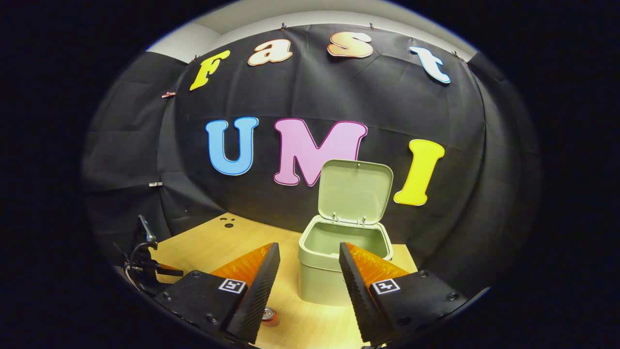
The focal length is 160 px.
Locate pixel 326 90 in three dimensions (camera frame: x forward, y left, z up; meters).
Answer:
(0.488, -0.059, 0.378)

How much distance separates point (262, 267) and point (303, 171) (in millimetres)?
526

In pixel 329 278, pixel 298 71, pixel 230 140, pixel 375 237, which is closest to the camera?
pixel 329 278

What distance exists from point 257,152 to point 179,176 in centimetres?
60.4

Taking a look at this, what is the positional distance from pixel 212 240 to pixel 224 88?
2.739ft

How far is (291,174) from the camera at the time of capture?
0.626 meters

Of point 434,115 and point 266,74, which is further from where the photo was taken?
point 266,74

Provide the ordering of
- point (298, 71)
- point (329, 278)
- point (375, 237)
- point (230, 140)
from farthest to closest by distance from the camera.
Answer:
point (230, 140) → point (298, 71) → point (375, 237) → point (329, 278)

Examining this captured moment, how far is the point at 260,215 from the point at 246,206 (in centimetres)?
9.8

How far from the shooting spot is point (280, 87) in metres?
0.518

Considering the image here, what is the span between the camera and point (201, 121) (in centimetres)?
59.9

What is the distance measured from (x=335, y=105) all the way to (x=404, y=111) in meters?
0.259

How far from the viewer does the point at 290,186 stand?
2.151 ft

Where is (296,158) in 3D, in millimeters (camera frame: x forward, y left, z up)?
(597, 57, 93)

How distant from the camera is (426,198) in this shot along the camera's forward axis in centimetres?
51.3

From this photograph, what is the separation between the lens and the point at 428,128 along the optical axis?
425 mm

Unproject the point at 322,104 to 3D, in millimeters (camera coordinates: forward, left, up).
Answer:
(509, -44, 314)

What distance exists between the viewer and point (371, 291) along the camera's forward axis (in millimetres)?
62

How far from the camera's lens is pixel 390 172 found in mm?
357

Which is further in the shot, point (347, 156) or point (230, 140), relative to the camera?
point (230, 140)

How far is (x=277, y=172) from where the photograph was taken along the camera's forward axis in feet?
2.107

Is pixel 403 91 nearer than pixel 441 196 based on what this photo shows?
Yes

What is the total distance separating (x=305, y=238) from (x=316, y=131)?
41.5 centimetres
